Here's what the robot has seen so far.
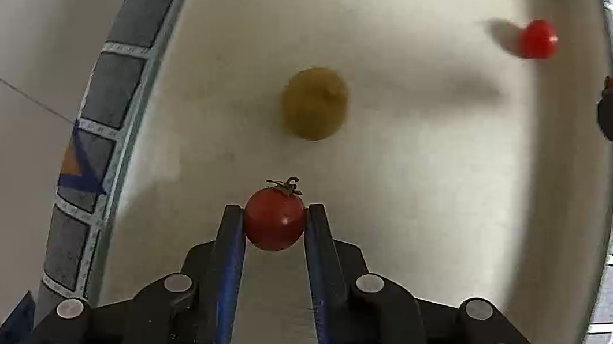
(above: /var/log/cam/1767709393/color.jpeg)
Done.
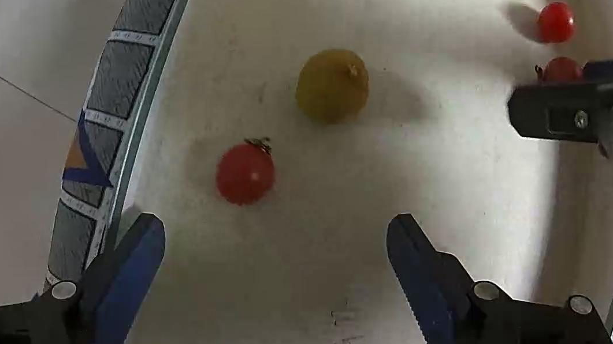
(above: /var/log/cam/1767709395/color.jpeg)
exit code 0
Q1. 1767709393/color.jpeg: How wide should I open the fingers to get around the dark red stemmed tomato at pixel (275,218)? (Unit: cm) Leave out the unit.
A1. 2.1

